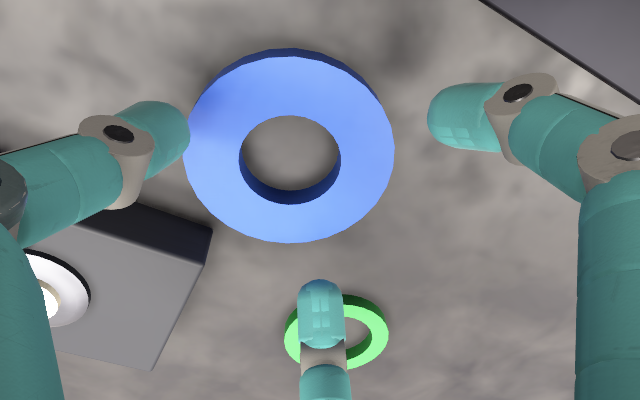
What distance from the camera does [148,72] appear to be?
0.546 ft

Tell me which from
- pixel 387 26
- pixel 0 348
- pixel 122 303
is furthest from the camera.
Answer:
pixel 122 303

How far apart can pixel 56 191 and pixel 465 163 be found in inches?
6.53

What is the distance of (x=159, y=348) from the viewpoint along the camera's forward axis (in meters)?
0.220

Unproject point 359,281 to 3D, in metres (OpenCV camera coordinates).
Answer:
(0.023, 0.047, 0.239)

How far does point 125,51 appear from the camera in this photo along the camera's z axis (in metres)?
0.161

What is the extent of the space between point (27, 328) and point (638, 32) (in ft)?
0.701

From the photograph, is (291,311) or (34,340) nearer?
(34,340)

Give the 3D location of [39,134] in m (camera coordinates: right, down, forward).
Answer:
(-0.120, -0.028, 0.179)

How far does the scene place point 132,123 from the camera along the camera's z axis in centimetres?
12.3

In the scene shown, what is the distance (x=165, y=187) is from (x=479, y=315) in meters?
0.201

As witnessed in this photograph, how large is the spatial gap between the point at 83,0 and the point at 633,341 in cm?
18.4

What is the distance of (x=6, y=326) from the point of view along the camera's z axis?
0.212ft

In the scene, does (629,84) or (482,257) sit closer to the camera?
(629,84)

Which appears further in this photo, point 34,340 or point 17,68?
point 17,68

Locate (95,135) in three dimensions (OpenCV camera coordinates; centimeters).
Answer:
(-6.0, -1.7, 11.2)

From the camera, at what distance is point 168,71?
0.167 metres

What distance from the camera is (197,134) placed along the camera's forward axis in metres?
0.170

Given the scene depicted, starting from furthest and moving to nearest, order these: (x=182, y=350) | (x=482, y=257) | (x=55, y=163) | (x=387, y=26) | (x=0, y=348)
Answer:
(x=182, y=350) → (x=482, y=257) → (x=387, y=26) → (x=55, y=163) → (x=0, y=348)

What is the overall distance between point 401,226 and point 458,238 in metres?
0.033

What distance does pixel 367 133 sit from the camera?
0.173 metres

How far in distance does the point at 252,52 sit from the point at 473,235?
14.6 cm

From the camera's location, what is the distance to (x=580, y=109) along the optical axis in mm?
102
